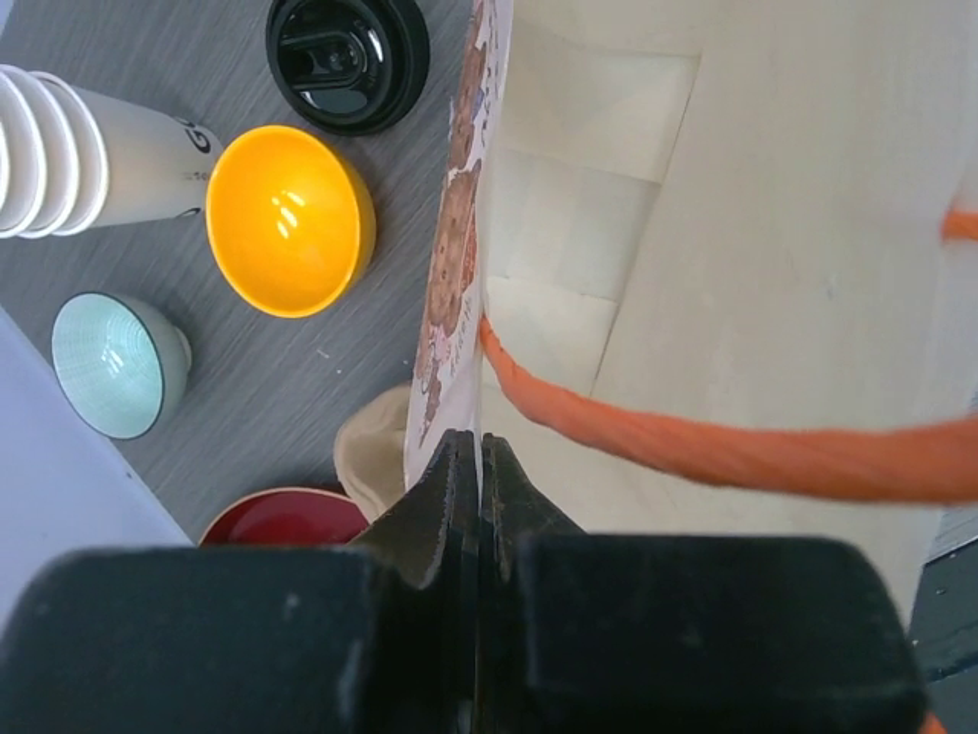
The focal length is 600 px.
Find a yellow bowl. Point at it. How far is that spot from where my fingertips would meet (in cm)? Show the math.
Where the fingertips would meet: at (476, 444), depth ≈ 14.9 cm
Yellow bowl: at (291, 207), depth ≈ 38.6 cm
Ahead = object depth − fingertip depth = 38.6 − 14.9 = 23.7 cm
Right of the fingertips ≈ -12.5 cm
Down from the fingertips ≈ -12.3 cm
Straight-line distance = √(ahead² + right² + down²) = √(23.7² + (-12.5)² + (-12.3)²) = 29.5 cm
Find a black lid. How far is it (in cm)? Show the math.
Location: (347, 60)
Edge pixels: (271, 68), (428, 68)
Size in pixels = 428 − 271 = 157 px
Actual size ≈ 8.9 cm
Distance from the camera = focal length × actual size ÷ size in pixels = 600 × 8.9 ÷ 157 = 34.0 cm
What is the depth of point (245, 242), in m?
0.383
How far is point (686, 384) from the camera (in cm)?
34.9
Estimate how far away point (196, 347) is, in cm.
48.0
